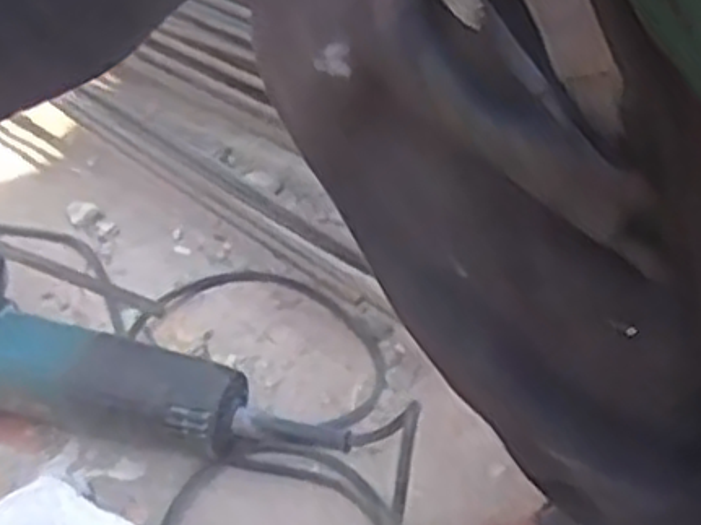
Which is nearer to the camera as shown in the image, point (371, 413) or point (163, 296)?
point (371, 413)

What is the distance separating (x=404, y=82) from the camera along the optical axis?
0.888 ft

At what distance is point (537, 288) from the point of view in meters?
0.326

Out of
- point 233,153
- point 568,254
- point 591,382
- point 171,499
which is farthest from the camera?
point 233,153

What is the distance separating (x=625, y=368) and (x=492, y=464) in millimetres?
305

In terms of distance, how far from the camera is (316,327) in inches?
29.45

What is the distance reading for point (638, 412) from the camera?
37.8 cm

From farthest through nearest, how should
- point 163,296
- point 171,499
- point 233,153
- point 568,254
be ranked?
point 233,153, point 163,296, point 171,499, point 568,254

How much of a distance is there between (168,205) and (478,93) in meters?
0.657

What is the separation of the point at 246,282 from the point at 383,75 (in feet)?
1.730

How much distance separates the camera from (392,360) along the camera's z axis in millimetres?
716

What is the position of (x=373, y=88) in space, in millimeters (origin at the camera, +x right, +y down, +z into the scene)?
(6, -47, 275)

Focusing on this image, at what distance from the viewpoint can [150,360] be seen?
63.1 cm

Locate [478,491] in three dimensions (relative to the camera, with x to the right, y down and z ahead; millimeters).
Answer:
(79, 141, 638)

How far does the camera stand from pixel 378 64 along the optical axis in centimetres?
27.1

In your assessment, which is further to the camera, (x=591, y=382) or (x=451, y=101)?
(x=591, y=382)

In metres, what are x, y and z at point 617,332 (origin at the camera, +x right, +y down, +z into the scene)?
(0.088, 0.023, 0.344)

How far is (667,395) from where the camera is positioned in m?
0.374

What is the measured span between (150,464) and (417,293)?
1.149 feet

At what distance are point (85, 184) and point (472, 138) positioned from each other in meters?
0.686

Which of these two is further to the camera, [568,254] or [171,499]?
[171,499]

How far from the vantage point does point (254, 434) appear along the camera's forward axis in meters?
0.624
